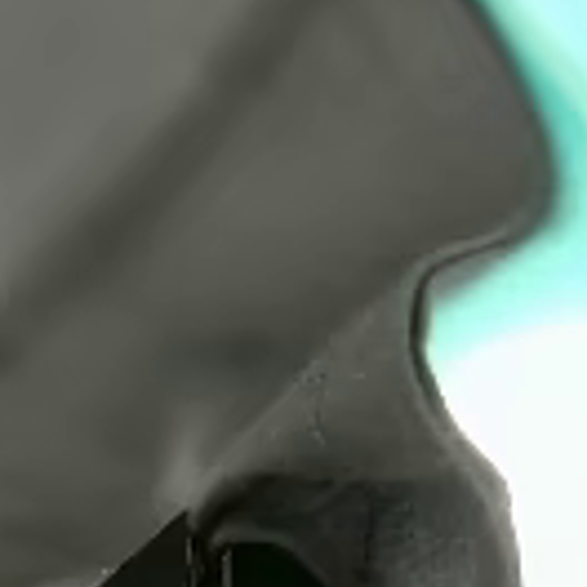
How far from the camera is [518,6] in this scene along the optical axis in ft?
0.81

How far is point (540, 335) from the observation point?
262mm

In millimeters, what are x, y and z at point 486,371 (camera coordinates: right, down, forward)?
(49, 20, 268)

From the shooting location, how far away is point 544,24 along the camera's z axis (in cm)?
24.7

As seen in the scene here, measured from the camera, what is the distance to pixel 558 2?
244 mm

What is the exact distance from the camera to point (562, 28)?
24.5 centimetres

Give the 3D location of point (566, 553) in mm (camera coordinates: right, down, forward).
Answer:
(70, 67, 270)

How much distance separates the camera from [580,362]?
0.854 ft

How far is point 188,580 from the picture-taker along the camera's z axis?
0.438 feet

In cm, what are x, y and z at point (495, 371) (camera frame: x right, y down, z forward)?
(5.1, 2.0, 26.8)

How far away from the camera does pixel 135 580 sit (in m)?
0.13

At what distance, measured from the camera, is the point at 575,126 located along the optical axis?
0.25 metres
